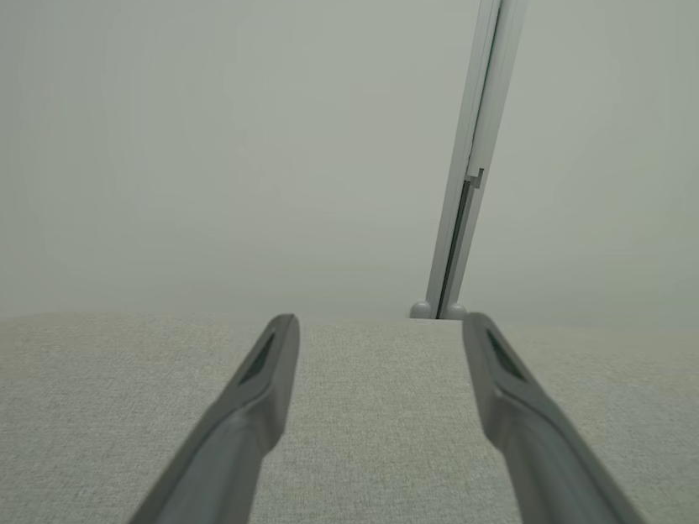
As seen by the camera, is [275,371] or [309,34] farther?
[309,34]

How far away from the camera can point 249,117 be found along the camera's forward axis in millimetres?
692

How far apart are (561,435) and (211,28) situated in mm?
730

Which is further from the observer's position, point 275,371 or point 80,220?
point 80,220

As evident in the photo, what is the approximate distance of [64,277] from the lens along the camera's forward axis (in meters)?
0.771

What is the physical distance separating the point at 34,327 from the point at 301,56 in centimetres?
50.8

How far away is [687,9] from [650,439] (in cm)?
73.4

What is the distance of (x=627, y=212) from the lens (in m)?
0.765

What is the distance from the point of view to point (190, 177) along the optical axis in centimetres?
72.0

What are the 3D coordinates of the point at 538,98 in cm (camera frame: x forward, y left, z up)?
(69.2, -31.7, 27.7)

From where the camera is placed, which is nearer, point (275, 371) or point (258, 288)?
point (275, 371)

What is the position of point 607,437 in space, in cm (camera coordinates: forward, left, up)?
(28.4, -19.5, -13.3)

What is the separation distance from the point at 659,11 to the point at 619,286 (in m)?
0.500

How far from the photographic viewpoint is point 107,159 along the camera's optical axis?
27.75 inches

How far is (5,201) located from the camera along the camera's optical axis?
71.9 centimetres

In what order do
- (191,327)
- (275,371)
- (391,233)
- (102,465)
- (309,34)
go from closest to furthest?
1. (275,371)
2. (102,465)
3. (191,327)
4. (309,34)
5. (391,233)

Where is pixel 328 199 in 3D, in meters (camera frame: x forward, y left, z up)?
(0.742, 0.037, 0.108)

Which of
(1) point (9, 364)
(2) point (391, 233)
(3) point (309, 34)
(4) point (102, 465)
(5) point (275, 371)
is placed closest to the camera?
(5) point (275, 371)

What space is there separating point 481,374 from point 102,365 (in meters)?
0.353

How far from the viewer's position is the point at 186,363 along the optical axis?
355 millimetres

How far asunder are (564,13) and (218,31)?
1.746 ft

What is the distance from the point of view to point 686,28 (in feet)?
2.144

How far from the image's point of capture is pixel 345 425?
0.288 metres
